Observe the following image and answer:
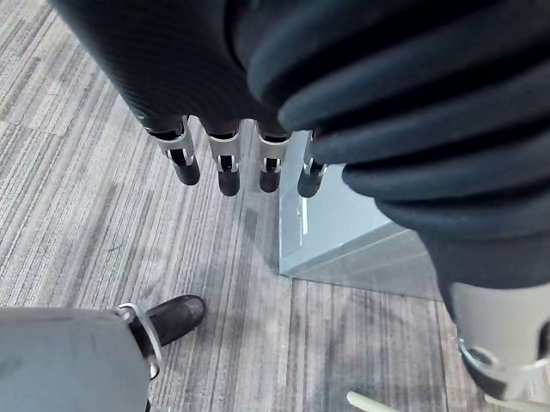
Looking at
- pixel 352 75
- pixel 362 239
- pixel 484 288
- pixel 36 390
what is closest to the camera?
pixel 352 75

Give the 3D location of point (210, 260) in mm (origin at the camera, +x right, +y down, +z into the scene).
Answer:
(-148, 97, 541)

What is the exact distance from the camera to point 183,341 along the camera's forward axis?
0.48 metres

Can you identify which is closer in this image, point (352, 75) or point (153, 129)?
point (352, 75)

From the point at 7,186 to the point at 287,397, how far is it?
651mm

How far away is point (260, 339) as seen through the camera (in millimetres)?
519

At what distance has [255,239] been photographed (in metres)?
0.59

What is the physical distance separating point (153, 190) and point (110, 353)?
0.42 m

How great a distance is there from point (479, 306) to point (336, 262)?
37.4cm

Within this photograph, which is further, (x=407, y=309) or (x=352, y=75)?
(x=407, y=309)

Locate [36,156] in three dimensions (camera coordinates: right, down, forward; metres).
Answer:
(-0.477, -0.111, 0.503)

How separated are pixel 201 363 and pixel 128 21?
542mm

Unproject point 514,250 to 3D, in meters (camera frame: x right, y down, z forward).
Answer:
(0.059, 0.009, 0.066)

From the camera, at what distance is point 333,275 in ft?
1.78

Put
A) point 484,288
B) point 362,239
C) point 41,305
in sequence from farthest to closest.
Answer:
point 41,305, point 362,239, point 484,288

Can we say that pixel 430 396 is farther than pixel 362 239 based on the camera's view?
Yes

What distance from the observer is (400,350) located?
612 millimetres

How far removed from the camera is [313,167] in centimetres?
12.2

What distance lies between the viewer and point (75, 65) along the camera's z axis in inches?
23.37

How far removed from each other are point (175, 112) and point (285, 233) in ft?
1.70

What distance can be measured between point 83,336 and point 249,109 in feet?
0.66

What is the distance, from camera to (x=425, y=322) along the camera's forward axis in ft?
2.18

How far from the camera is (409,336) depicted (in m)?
0.63
